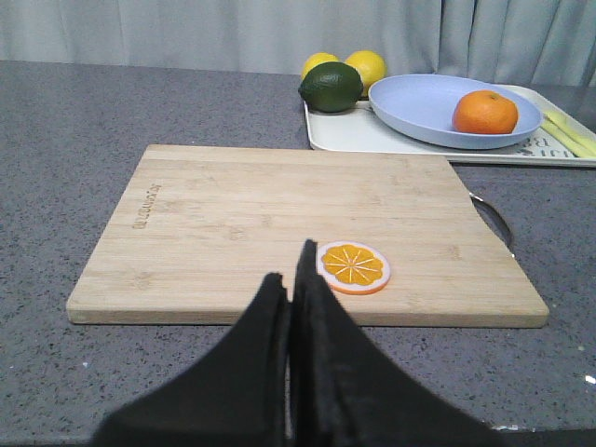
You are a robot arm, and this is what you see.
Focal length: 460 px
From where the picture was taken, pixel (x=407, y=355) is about 30.2 cm away.
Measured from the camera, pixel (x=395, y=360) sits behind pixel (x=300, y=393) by 20.2 cm.
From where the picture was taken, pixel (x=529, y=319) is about 32.3 cm away.
